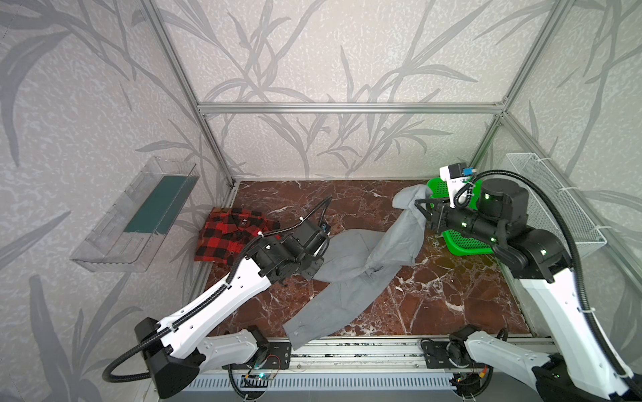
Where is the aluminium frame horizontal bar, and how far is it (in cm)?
(202, 107), 96.4 cm
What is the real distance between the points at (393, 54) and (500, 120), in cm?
51.5
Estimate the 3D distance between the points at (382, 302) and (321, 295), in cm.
21.4
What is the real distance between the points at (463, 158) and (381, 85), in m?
0.568
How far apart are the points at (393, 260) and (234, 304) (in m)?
0.523
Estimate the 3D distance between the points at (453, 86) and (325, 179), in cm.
68.7
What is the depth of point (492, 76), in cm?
90.2
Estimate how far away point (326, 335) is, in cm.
79.3
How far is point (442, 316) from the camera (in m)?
0.838
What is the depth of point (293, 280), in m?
0.918
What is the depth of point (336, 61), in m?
0.863
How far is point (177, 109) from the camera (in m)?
0.889
